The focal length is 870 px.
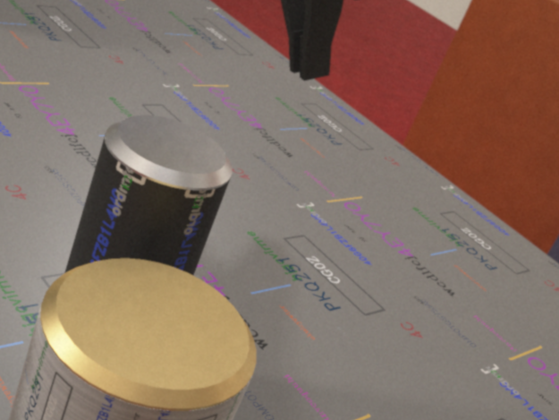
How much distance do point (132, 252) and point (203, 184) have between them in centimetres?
4.0

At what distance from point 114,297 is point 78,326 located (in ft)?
0.07

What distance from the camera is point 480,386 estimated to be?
0.53 m

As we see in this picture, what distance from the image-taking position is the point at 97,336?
0.27 m

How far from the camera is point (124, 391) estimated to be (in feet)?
0.85

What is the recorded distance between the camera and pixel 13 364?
404mm

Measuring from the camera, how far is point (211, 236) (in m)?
0.56

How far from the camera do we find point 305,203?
65.0 centimetres

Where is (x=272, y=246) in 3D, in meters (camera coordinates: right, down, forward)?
(-0.005, 0.024, 0.579)

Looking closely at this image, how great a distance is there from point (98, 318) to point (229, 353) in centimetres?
4.4

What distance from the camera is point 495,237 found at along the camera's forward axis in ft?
2.37

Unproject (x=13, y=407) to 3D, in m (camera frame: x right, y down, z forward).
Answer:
(-0.090, 0.067, 0.295)

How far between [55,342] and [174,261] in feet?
0.29

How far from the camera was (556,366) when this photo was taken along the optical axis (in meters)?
0.58

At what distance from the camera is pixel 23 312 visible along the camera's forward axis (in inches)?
17.21

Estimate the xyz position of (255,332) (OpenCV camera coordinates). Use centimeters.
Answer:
(-1.4, 6.9, 49.2)
